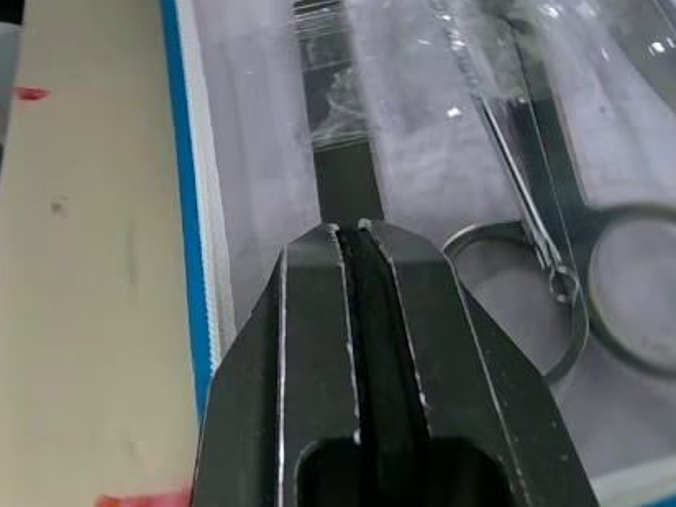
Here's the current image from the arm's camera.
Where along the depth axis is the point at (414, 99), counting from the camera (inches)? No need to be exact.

5

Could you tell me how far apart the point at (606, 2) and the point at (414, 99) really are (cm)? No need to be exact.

4

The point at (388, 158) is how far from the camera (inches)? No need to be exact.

4

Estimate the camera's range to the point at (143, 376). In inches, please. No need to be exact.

4

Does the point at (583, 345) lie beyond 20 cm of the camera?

Nope

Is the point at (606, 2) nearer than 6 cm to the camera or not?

Nope

